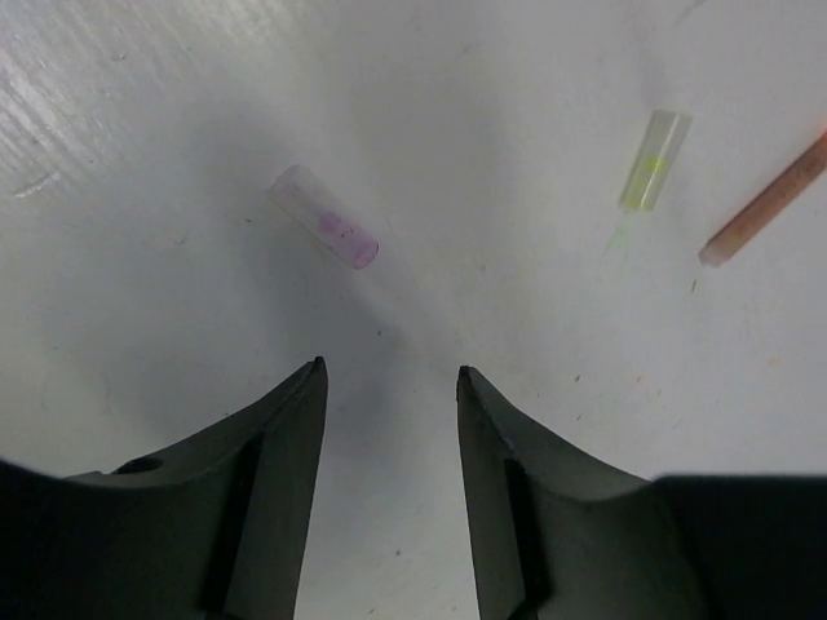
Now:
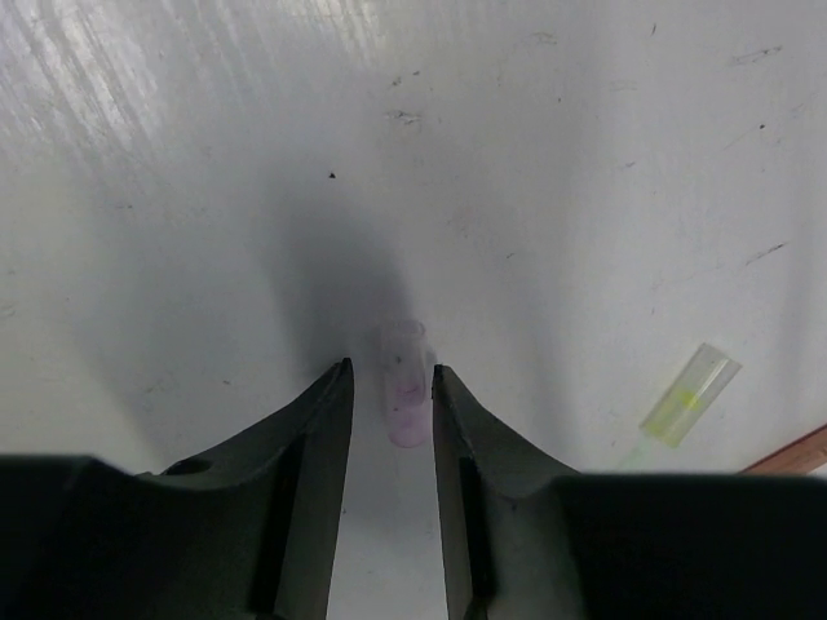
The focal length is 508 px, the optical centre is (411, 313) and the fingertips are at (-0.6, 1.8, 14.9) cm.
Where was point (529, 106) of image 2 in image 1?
out of view
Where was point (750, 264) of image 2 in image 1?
[681, 19]
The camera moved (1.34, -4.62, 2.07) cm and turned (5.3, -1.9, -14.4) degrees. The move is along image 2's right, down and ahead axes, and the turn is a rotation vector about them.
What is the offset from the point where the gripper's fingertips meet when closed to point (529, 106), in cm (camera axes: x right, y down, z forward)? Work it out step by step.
Same point in image 1: out of view, so can't triangulate
Depth by eye ≈ 13.1 cm
Right of the camera = (x - centre x) × depth / focal length = (529 - 411) × 13.1 / 508 = 3.0 cm
Down from the camera = (y - centre y) × depth / focal length = (106 - 313) × 13.1 / 508 = -5.3 cm
From the fingertips = (right, down, depth) - fingertips = (3.0, -5.3, 13.1) - (-0.6, 1.8, 14.9) = (3.6, -7.1, -1.8) cm
Between the fingers? no
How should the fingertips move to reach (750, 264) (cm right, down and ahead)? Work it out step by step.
Same point in image 1: (681, 19)
Lens distortion: small
Without the rotation = (681, 19) rotated by (-5.3, 1.9, 14.4) degrees = (749, 148)
Shift in y = 148 - 264 = -116 px
Pixels from centre = 148 - 313 = -165 px
Depth = (focal length × move down - pixels from centre × move ahead) / shift = (508 × (-4.62) - (-165) × 2.07) / (-116) = (-2346.96 - (-341.55)) / (-116) = -2005.41 / (-116) = 17.3 cm
Right of the camera ≈ 11.7 cm
Down from the camera ≈ -1.7 cm
From the fingertips = (right, down, depth) - fingertips = (11.7, -1.7, 17.3) - (-0.6, 1.8, 14.9) = (12.3, -3.5, 2.4) cm
Between the fingers? no
